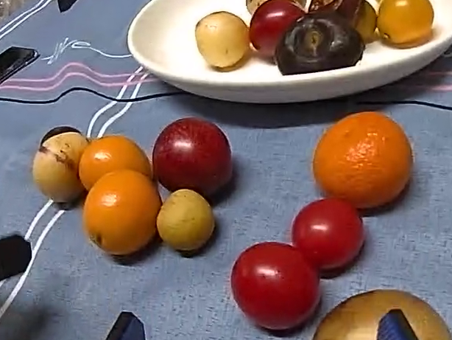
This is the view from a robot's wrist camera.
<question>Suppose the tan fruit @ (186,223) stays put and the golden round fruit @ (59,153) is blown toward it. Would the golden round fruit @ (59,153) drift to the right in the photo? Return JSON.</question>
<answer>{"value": "yes"}</answer>
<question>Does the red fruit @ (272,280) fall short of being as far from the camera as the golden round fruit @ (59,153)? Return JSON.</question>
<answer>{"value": "yes"}</answer>
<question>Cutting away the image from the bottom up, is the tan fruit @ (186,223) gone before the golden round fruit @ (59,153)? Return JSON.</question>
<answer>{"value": "yes"}</answer>
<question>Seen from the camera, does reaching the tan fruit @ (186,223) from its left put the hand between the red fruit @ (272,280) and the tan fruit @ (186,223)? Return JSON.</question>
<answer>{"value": "no"}</answer>
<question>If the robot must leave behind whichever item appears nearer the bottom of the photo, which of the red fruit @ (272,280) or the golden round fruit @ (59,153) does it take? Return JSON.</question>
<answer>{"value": "the golden round fruit"}</answer>
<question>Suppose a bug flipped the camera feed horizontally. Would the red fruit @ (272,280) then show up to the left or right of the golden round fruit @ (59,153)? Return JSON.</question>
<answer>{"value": "left"}</answer>
